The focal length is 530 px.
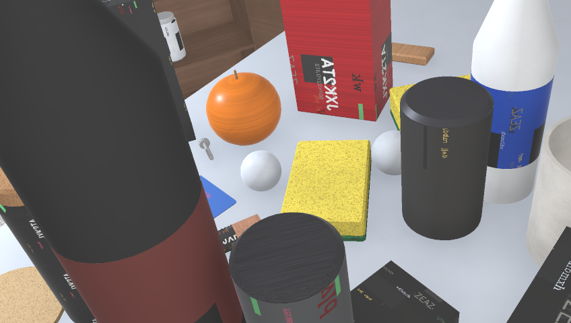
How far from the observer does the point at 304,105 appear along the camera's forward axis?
0.616m

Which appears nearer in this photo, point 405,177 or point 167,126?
point 167,126

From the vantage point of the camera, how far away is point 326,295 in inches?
11.14

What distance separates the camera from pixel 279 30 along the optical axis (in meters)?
1.685

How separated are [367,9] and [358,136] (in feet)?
0.442

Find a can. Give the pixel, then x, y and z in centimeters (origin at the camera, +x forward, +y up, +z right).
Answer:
(444, 155), at (38.3, 0.4, 11.4)

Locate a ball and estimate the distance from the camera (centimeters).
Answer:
(388, 153), 48.8 centimeters

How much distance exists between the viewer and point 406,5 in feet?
2.654

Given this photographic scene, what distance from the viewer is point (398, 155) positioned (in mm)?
486

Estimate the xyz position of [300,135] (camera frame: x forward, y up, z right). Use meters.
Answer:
(0.588, 0.029, 0.017)

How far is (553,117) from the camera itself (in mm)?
547

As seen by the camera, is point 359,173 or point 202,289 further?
point 359,173

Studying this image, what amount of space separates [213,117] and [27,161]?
0.332m

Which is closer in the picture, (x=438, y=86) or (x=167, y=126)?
(x=167, y=126)

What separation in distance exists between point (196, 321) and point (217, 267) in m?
0.033

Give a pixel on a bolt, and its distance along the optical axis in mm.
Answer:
(205,146), 585 mm

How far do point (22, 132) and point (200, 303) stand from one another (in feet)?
0.471

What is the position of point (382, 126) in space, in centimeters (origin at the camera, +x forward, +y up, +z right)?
(57.9, 3.8, 10.5)

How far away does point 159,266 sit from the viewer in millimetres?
276

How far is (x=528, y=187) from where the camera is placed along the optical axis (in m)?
0.459
